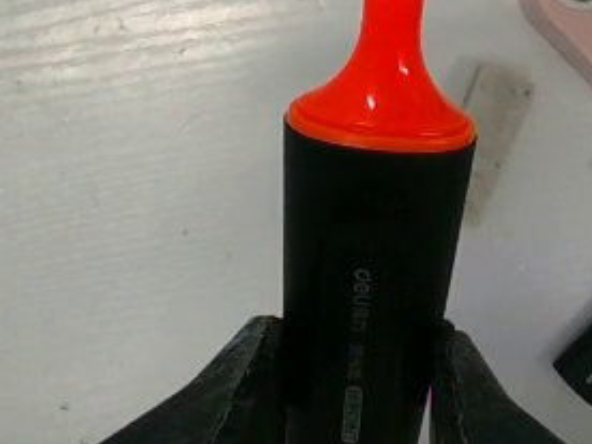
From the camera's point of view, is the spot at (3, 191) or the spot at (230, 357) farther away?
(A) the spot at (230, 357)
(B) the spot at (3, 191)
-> (B)
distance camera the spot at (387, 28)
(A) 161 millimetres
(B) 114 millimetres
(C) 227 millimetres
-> (B)
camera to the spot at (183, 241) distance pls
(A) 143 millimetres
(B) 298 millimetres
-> (B)
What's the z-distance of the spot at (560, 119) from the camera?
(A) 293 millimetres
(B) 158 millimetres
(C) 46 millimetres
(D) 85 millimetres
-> (A)
